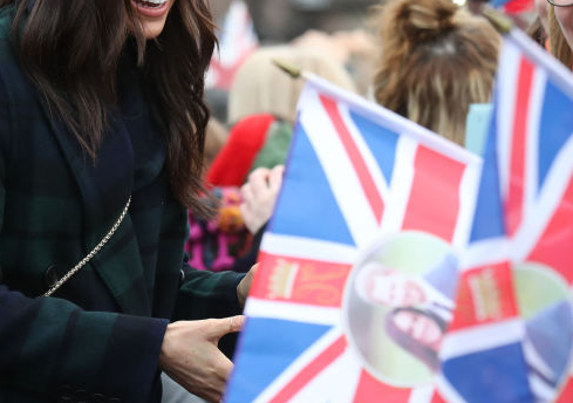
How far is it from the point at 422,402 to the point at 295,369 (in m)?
0.26

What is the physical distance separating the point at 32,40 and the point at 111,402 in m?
0.68

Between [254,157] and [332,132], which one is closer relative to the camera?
[332,132]

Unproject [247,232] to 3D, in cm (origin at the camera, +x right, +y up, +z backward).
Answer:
(-10, -8, -958)

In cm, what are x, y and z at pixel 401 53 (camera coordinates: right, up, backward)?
(29, 38, -900)

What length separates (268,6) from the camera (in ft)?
85.6

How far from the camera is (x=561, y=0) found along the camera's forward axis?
7988 mm

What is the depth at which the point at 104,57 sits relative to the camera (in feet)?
21.9

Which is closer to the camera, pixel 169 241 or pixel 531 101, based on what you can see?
pixel 531 101

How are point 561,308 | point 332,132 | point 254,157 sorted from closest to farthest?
point 561,308
point 332,132
point 254,157

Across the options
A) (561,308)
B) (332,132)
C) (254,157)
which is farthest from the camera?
(254,157)

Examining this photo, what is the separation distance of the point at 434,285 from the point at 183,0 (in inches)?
64.6

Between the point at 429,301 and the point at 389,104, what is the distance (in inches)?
128

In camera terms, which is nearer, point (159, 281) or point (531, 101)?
point (531, 101)

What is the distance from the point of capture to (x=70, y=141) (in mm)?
6538

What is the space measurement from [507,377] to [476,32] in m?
4.17

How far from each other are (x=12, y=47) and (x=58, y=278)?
442mm

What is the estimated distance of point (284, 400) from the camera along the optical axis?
5703mm

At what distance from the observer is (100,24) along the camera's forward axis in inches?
263

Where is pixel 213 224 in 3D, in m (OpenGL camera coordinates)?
(-0.20, -0.06, -9.68)

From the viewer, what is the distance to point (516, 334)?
4.93 meters

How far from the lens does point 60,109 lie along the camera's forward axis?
653 centimetres

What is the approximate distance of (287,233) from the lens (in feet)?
19.6
